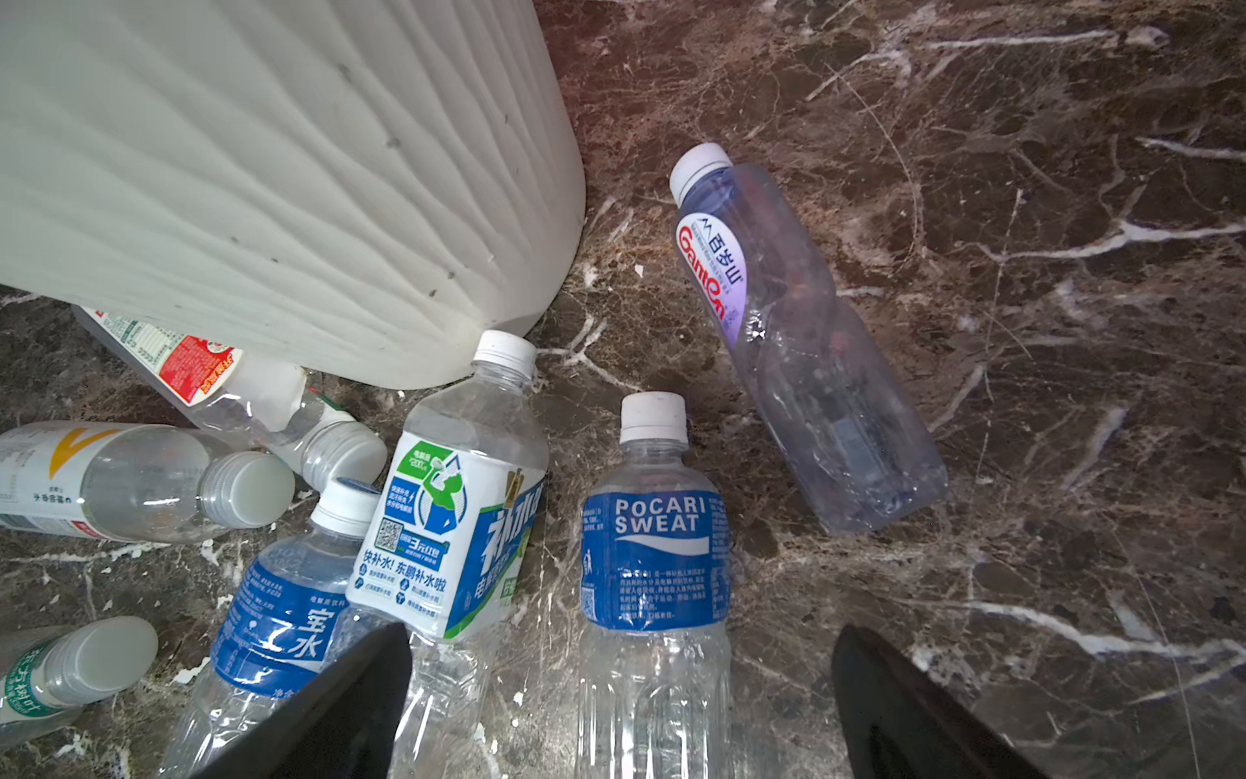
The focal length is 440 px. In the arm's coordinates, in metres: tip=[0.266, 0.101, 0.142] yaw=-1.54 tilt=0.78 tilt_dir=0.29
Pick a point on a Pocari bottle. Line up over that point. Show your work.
Pocari bottle: pixel (655, 585)
Spot straight below the gripper: (660, 604)
Gap right in the image ~ -0.002 m
Gap up in the image ~ 0.006 m
Image right, in the arm's axes = (cos(yaw), sin(yaw)) = (cos(-1.54), sin(-1.54)) = (0.031, -1.000)
Image up, in the arm's axes = (-sin(yaw), cos(yaw)) = (1.000, 0.031)
Move = gap right * image right + gap up * image up = -0.002 * (0.031, -1.000) + 0.006 * (1.000, 0.031) = (0.006, 0.002) m
Target = tip + move = (0.266, 0.101) + (0.006, 0.002) = (0.272, 0.103) m
Length of the move = sqrt(0.006**2 + 0.002**2) = 0.006 m
Lined up already (within 0.02 m)? 0.006 < 0.02, so yes
